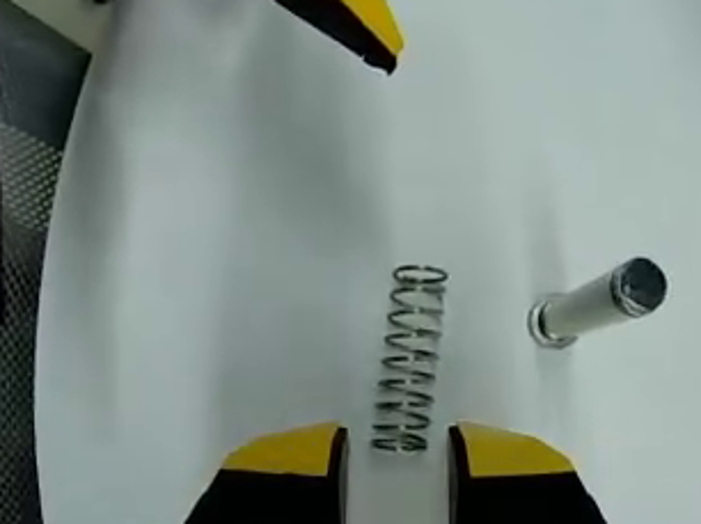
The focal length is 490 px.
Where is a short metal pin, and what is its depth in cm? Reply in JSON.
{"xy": [601, 300], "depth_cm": 8.8}
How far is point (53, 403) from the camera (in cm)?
13.1
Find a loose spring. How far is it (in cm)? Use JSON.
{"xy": [413, 358], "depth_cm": 13.4}
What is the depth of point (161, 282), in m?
0.145
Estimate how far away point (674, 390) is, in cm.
12.6
